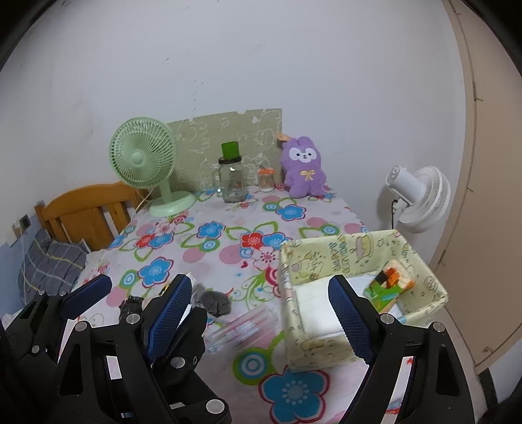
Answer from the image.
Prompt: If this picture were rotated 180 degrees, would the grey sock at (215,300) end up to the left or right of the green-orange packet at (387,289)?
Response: Right.

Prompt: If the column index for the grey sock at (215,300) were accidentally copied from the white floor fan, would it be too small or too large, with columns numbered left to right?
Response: Too large.

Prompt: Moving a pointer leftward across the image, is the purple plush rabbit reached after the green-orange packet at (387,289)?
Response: Yes.

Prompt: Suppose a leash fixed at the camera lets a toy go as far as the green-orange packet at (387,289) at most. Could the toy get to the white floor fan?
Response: No.

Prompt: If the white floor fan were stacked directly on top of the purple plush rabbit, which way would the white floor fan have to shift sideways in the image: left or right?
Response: Left.

